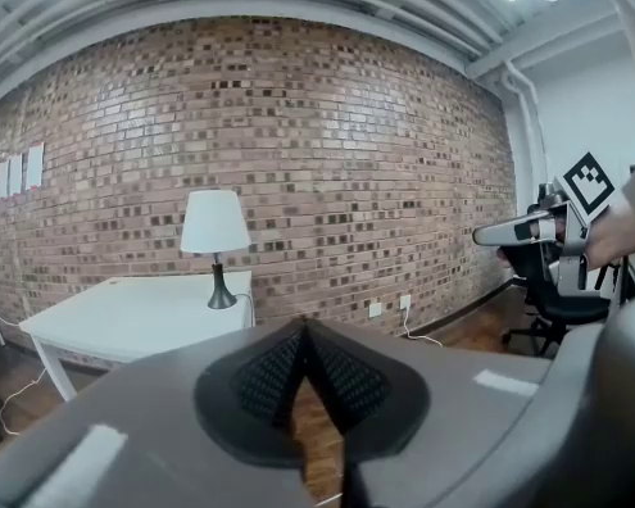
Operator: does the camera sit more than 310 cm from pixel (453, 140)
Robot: nope
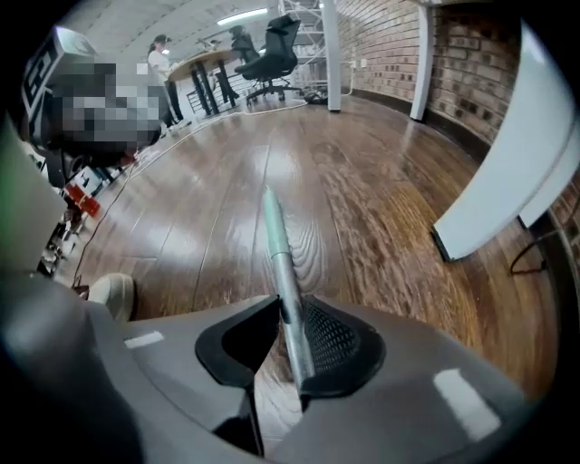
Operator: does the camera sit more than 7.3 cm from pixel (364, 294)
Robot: yep
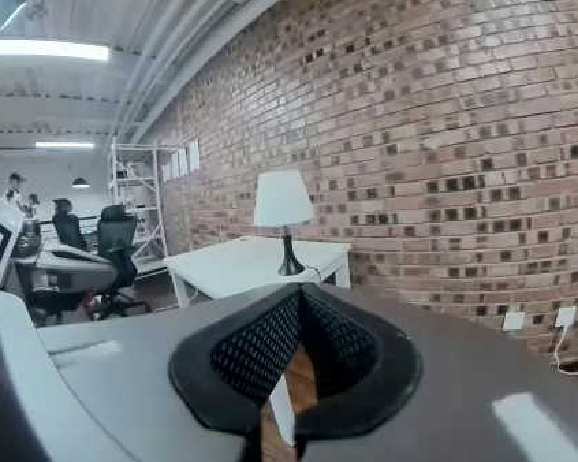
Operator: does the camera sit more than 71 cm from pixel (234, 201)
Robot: yep
